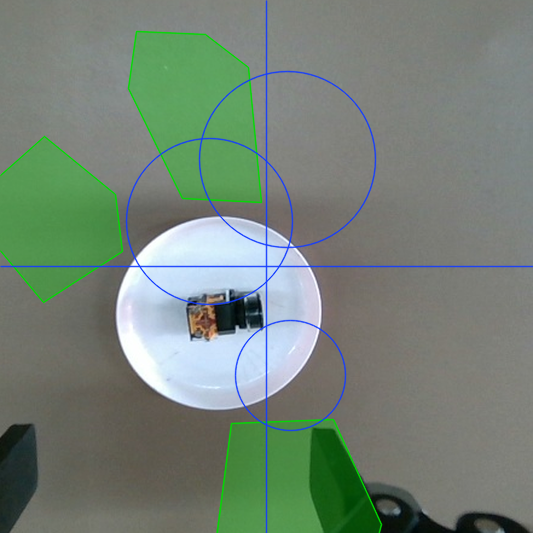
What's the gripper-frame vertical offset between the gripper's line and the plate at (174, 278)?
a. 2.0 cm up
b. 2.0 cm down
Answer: a.
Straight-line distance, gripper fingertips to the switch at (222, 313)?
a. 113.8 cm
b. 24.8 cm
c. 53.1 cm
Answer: b.
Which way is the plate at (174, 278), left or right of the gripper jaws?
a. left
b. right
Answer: a.
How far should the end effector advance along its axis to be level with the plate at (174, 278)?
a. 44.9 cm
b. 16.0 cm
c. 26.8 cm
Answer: c.
